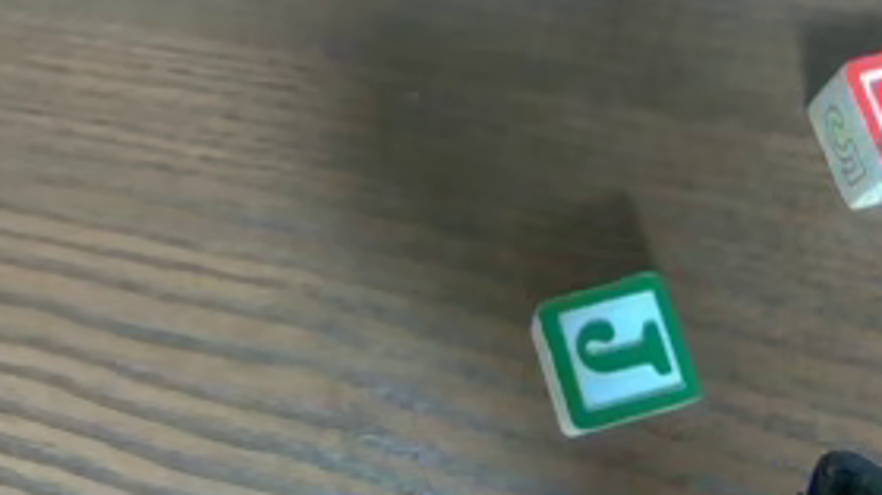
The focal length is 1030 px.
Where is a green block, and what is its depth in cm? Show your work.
Position in the image: (609, 329)
Edge pixels: (547, 373), (683, 333)
Apparent size = √((683 − 547)² + (373 − 333)²) = 142 px
Real size ≈ 3.2 cm
Distance = focal length × real size / apparent size = 1030 × 3.2 / 142 = 23.2 cm
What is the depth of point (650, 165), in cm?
27.4
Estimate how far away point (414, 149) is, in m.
0.29
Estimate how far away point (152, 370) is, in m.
0.28
